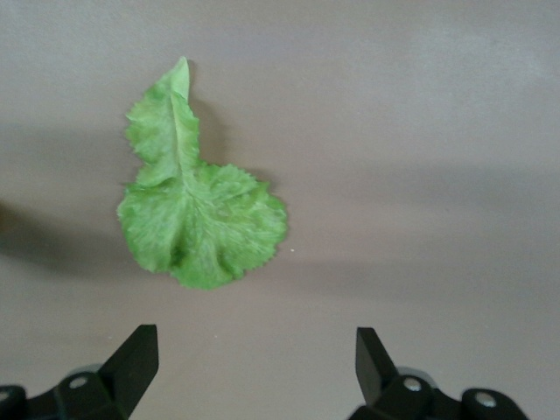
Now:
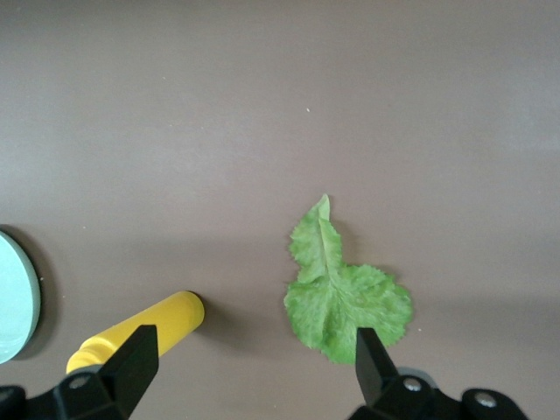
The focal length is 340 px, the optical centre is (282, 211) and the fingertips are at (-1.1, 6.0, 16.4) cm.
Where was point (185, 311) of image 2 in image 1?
out of view
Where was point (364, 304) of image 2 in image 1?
[228, 218]
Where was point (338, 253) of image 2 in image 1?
[194, 146]
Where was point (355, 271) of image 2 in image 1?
[216, 173]
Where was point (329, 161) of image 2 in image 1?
[192, 5]
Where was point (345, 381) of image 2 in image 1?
[200, 308]
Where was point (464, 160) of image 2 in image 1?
[375, 37]
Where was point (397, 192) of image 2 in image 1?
[284, 68]
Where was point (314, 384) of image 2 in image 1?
[161, 312]
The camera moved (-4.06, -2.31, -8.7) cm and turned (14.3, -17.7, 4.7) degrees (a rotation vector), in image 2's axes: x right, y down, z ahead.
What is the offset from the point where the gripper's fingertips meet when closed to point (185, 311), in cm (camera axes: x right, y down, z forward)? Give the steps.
Match in image 1: out of view, so can't triangulate
Depth by eye ~ 36.2 cm
Right of the camera = (x - centre x) * depth / focal length = (185 - 282) * 36.2 / 340 = -10.3 cm
Down from the camera = (y - centre y) * depth / focal length = (311 - 211) * 36.2 / 340 = 10.6 cm
From the fingertips = (right, down, depth) - fingertips = (-10.3, 10.6, 36.2) - (-1.1, 6.0, 16.4) = (-9.2, 4.6, 19.8) cm
Is that point where the fingertips would close? no
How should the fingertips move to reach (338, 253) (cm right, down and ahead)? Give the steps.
Match in image 1: (194, 146)
Lens distortion: small
With the camera's turn undone = (194, 146) rotated by (-14.3, 17.7, -4.7) degrees = (300, 236)
Parallax in x = 300 - 338 = -38 px
Pixels from centre = 300 - 282 = 18 px
Depth = (focal length * move right - pixels from centre * move ahead) / parallax = (340 * (-4.06) - 18 * (-8.7)) / (-38) = (-1380.4 - (-156.6)) / (-38) = -1223.8 / (-38) = 32.2 cm
Right of the camera = (x - centre x) * depth / focal length = (338 - 282) * 32.2 / 340 = 5.3 cm
Down from the camera = (y - centre y) * depth / focal length = (253 - 211) * 32.2 / 340 = 4.0 cm
From the fingertips = (right, down, depth) - fingertips = (5.3, 4.0, 32.2) - (-1.1, 6.0, 16.4) = (6.4, -2.0, 15.8) cm
Is that point where the fingertips would close? no
